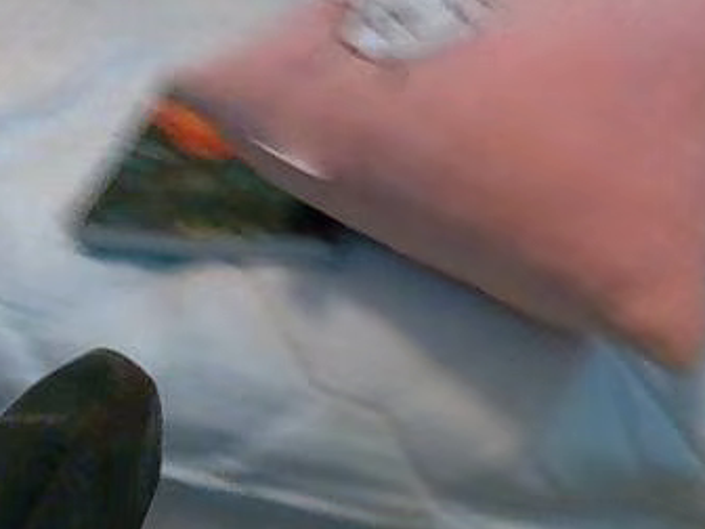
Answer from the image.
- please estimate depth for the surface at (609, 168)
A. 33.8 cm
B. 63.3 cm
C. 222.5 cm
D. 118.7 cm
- A. 33.8 cm
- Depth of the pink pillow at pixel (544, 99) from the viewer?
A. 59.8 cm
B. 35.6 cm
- B. 35.6 cm
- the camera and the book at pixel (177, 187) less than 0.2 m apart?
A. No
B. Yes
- A. No
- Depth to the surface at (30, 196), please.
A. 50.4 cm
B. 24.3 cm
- A. 50.4 cm
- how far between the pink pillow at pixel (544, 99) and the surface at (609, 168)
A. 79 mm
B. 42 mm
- B. 42 mm
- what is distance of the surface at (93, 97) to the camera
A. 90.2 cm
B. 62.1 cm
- B. 62.1 cm
